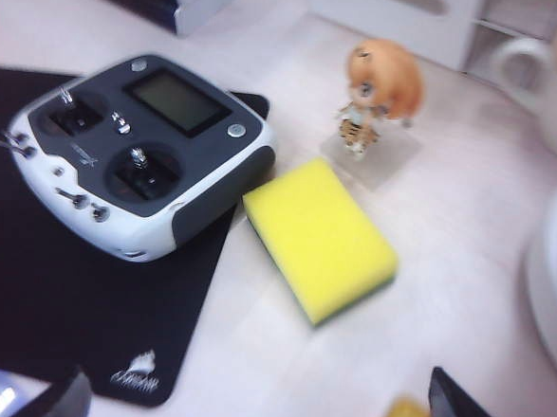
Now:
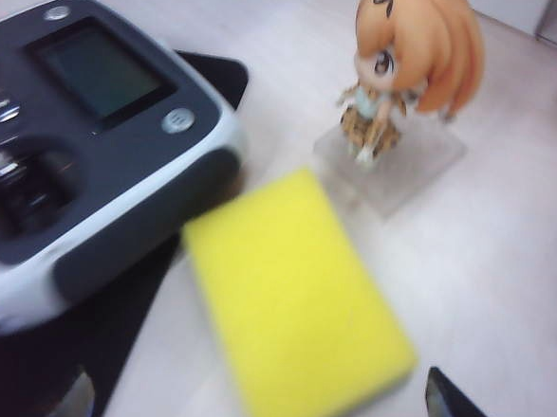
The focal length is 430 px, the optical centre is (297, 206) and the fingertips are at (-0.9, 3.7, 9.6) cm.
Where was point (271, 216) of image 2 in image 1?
[302, 186]
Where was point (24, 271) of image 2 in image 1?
[155, 219]
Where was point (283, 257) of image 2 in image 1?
[312, 209]
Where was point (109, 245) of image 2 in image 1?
[201, 206]
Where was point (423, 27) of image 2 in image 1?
[389, 68]
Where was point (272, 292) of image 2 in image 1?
[308, 229]
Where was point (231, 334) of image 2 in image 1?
[284, 254]
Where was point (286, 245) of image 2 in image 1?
[313, 202]
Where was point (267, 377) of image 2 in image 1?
[310, 276]
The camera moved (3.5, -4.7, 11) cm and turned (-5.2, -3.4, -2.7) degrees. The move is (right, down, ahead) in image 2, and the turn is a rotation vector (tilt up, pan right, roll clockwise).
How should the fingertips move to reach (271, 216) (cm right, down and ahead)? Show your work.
Match in image 1: (302, 186)
Lens distortion: small
Corrected for the turn = (302, 186) rotated by (5.2, 3.4, 2.7) degrees = (330, 147)
Disparity in y = 147 - 216 = -69 px
Pixels from centre = 147 - 206 = -59 px
Depth = (focal length * move down - pixels from centre * move ahead) / disparity = (430 * (-4.7) - (-59) * 11) / (-69) = (-2021 - (-649)) / (-69) = -1372 / (-69) = 19.9 cm
Right of the camera = (x - centre x) * depth / focal length = (271 - 297) * 19.9 / 430 = -1.2 cm
Down from the camera = (y - centre y) * depth / focal length = (216 - 206) * 19.9 / 430 = 0.5 cm
Offset = (right, down, depth) - fingertips = (-1.2, 0.5, 19.9) - (-0.9, 3.7, 9.6) = (-0.3, -3.2, 10.3) cm
If I closed now, would that point be between the fingertips? no
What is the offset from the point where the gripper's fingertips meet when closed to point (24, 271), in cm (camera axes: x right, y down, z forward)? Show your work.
Match in image 1: (155, 219)
Lens distortion: small
Corrected for the turn = (155, 219) rotated by (5.2, 3.4, 2.7) degrees = (183, 174)
Disparity in x = 183 - 24 = 159 px
Pixels from centre = 183 - 297 = -114 px
Depth = (focal length * move right - pixels from centre * move ahead) / disparity = (430 * 3.5 - (-114) * 11) / 159 = (1505 - (-1254)) / 159 = 2759 / 159 = 17.4 cm
Right of the camera = (x - centre x) * depth / focal length = (24 - 297) * 17.4 / 430 = -11.0 cm
Down from the camera = (y - centre y) * depth / focal length = (271 - 206) * 17.4 / 430 = 2.6 cm
Offset = (right, down, depth) - fingertips = (-11.0, 2.6, 17.4) - (-0.9, 3.7, 9.6) = (-10.1, -1.1, 7.8) cm
If I closed now, would that point be between the fingertips? no
